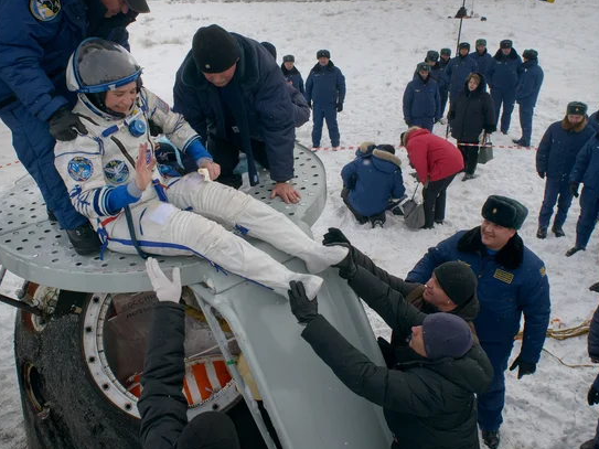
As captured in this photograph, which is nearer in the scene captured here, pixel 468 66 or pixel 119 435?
pixel 119 435

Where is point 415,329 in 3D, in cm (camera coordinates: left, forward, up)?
(-63, 267, -57)

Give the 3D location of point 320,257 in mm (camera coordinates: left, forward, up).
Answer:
(-115, 2658, -180)

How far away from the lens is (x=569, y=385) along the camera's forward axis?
464 cm

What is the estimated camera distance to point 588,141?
624cm

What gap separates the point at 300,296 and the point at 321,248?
0.40 meters

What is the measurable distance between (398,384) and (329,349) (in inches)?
16.6

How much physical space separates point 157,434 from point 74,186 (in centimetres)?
124

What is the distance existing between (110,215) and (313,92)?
8.91 m

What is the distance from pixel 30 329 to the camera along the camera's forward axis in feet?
10.4

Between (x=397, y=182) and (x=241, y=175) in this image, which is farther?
(x=397, y=182)

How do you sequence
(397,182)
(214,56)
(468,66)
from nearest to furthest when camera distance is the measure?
(214,56) < (397,182) < (468,66)

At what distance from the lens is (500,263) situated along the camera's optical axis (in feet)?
11.6

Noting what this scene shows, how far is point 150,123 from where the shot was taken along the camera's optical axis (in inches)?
119

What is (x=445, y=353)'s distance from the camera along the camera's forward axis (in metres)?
2.52

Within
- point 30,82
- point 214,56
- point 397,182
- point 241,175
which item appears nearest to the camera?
point 30,82

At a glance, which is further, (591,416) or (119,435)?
(591,416)

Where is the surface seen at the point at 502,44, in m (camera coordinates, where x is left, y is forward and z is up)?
(-4.55, 10.91, 4.03)

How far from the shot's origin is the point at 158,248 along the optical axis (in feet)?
8.30

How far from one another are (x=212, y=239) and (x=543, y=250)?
234 inches

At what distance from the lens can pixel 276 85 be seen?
315cm

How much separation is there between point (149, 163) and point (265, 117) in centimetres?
86

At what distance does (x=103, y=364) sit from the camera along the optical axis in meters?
2.85
